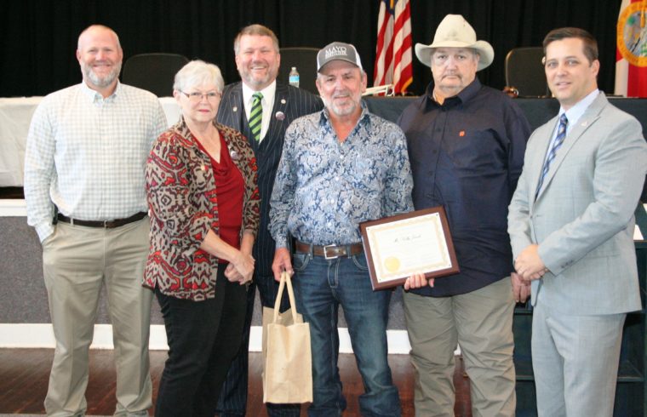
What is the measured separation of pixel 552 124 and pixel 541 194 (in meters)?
0.28

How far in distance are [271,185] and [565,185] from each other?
1226 mm

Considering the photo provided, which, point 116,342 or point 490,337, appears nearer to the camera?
point 490,337

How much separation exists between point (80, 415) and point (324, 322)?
131cm

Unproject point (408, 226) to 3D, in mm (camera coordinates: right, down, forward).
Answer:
(322, 70, 2539)

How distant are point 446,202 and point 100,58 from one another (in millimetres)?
1611

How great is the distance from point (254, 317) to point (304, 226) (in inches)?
74.5

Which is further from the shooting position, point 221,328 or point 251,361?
point 251,361

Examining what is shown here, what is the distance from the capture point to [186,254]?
2.42m

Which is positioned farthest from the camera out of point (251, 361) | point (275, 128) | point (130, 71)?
point (130, 71)

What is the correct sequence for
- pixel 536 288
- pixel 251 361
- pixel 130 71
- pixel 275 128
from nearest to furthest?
pixel 536 288 < pixel 275 128 < pixel 251 361 < pixel 130 71

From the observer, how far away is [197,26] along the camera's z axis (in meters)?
7.66

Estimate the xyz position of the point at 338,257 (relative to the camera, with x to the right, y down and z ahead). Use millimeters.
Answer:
(57, 188, 2566)

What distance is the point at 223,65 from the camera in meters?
7.63

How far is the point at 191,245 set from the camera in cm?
241

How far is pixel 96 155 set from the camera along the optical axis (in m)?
2.88

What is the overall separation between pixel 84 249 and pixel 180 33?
17.3 feet

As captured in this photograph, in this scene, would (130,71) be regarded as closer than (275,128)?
No

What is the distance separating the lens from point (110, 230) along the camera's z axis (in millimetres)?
2957

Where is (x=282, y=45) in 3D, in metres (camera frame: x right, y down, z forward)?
(-0.47, -1.84, 7.55)

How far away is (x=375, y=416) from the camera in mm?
2652

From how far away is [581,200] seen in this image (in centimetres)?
225

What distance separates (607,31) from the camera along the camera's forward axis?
7188mm
